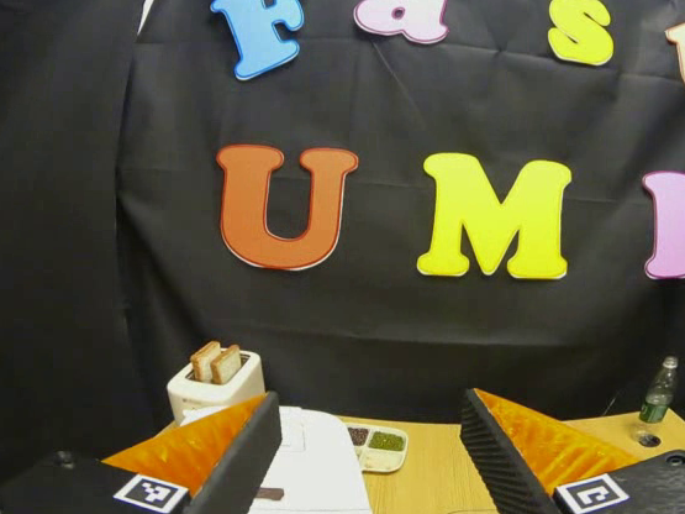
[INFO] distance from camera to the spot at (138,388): 33in
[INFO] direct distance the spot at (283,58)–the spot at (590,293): 36in
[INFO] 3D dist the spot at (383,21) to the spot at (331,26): 5in
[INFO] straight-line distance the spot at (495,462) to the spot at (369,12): 37in
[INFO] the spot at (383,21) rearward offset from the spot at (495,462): 25in
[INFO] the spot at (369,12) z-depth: 29in
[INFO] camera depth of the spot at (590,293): 29in
